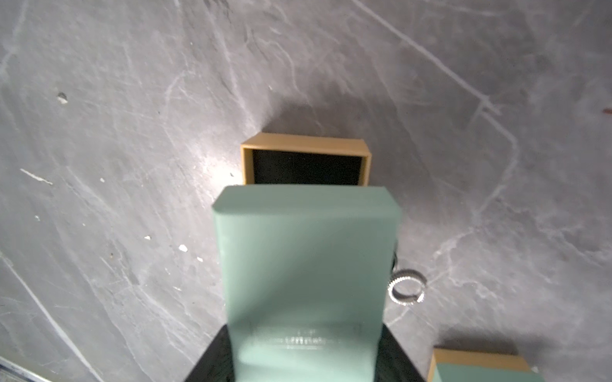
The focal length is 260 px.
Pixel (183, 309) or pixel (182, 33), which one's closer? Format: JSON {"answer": "pixel (182, 33)"}
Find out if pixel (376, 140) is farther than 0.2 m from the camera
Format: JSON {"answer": false}
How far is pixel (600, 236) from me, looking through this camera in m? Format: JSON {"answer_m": 0.123}
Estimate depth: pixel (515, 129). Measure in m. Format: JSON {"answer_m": 0.110}
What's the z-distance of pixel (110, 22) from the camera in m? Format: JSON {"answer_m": 0.109}
